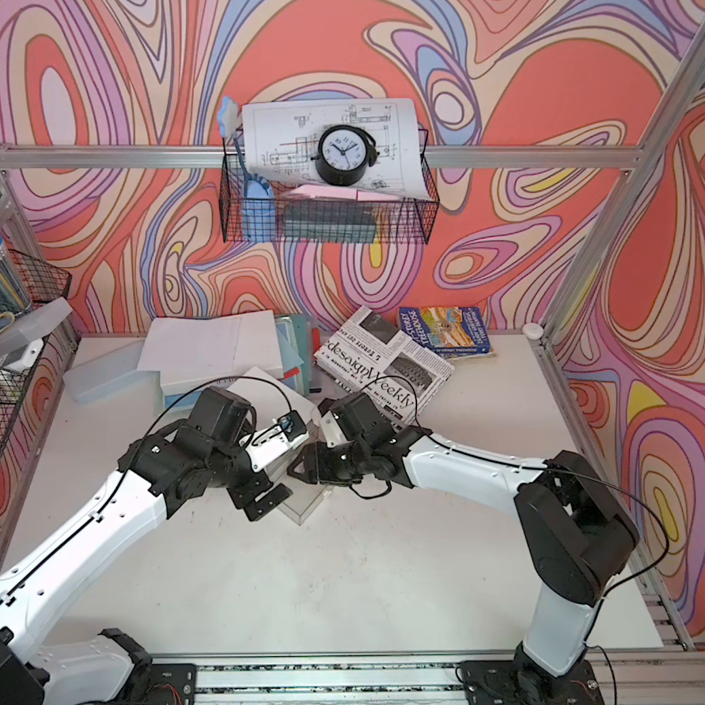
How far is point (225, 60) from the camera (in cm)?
82.3
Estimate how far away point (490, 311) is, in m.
1.230
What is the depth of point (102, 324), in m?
1.243
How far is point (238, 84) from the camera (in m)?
0.847
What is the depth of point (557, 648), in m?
0.608
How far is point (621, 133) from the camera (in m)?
0.905
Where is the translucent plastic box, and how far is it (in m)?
(102, 367), 1.161 m
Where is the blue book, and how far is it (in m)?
(458, 331), 1.164 m
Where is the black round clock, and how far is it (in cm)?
(345, 153), 81.2 cm
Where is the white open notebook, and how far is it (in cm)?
(190, 354), 110.9 cm
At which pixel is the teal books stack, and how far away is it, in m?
(301, 358), 1.116 m
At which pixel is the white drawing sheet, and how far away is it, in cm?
(280, 138), 85.3 cm
